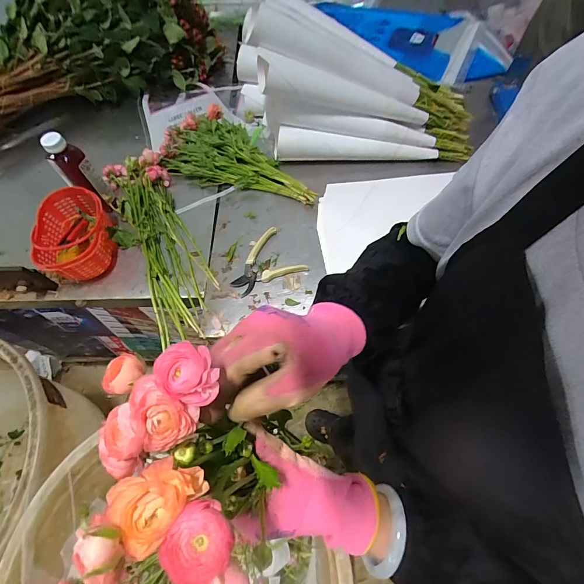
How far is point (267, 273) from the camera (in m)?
0.692
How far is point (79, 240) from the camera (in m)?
0.683
